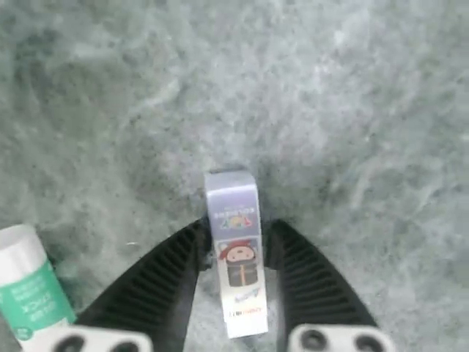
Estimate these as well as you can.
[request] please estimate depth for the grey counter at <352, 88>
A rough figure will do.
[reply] Its depth is about 107 millimeters.
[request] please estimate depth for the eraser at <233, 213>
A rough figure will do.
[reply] Its depth is about 112 millimeters.
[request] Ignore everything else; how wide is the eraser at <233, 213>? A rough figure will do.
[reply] 17 millimeters
